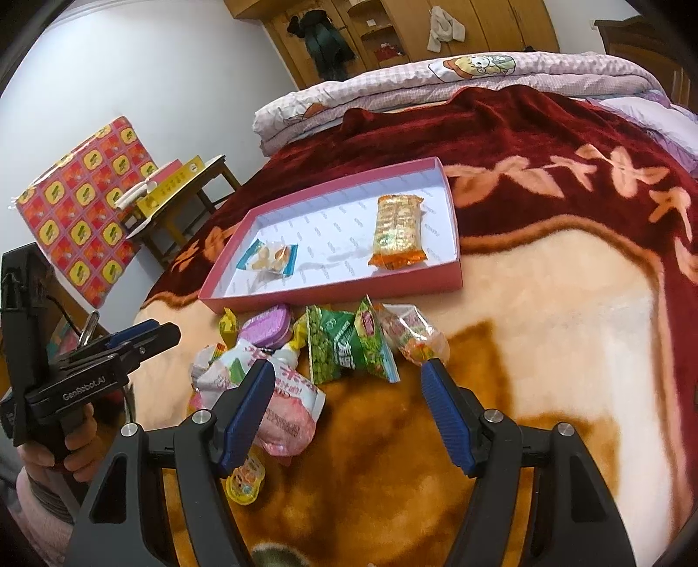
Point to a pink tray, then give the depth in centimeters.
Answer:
(331, 292), 21.5 centimeters

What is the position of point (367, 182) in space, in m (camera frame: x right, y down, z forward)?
(0.020, -0.137, 0.316)

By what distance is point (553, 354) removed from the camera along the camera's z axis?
0.134 meters

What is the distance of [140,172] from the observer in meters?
1.106

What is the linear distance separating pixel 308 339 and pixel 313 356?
1.8 centimetres

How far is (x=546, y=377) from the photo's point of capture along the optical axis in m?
0.128

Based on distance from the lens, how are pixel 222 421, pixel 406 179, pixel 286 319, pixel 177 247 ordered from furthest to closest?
1. pixel 177 247
2. pixel 406 179
3. pixel 286 319
4. pixel 222 421

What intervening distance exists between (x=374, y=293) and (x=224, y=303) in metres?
0.167

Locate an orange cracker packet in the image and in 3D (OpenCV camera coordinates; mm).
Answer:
(397,230), at (40, -54, 228)

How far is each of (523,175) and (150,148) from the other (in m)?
1.875

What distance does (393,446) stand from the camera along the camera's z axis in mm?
144

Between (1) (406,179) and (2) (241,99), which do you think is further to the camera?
(2) (241,99)

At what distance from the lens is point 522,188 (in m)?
0.233

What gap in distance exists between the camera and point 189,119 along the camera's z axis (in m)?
1.385

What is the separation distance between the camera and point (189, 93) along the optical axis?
1330 mm

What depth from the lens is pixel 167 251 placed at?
129.2 cm

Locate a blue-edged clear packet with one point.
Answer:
(271, 257)

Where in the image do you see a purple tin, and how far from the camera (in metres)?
(266,327), 0.222 metres

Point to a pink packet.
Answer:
(279, 401)

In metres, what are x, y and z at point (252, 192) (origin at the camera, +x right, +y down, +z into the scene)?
(-0.250, -0.255, 0.620)

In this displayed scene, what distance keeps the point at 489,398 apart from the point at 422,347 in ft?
0.186

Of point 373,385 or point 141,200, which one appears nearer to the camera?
point 373,385
